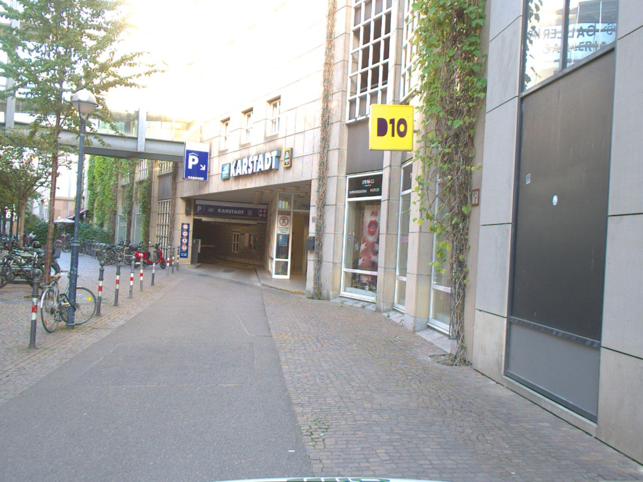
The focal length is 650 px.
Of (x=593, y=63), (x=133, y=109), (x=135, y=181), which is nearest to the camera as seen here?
(x=593, y=63)

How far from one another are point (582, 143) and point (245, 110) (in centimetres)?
1928

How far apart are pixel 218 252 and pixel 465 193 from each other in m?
33.2

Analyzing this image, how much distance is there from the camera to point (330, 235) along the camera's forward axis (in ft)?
58.5

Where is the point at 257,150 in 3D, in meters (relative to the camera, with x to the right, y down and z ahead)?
(-2.26, -3.04, 22.79)

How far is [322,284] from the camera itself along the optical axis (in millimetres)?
18052

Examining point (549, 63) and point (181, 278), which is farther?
point (181, 278)

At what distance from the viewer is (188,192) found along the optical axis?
98.8ft

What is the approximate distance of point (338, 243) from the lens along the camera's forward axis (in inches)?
694

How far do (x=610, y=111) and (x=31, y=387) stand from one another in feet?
20.6

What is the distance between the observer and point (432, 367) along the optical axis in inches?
329

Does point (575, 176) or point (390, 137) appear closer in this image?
point (575, 176)

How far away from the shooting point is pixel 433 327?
11650 mm

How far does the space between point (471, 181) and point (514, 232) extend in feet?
5.53

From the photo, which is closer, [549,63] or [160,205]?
[549,63]

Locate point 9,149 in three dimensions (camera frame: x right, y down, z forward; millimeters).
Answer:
(-11055, -3103, 22703)

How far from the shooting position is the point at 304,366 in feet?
26.5

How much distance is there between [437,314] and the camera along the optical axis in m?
11.9

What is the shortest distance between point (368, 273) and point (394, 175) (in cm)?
280

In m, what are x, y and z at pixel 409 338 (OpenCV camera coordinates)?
(1.49, 1.57, 11.00)

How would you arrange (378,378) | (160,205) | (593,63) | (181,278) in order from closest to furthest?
(593,63) → (378,378) → (181,278) → (160,205)

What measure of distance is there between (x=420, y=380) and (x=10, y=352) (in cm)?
542

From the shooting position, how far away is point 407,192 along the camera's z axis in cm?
1436
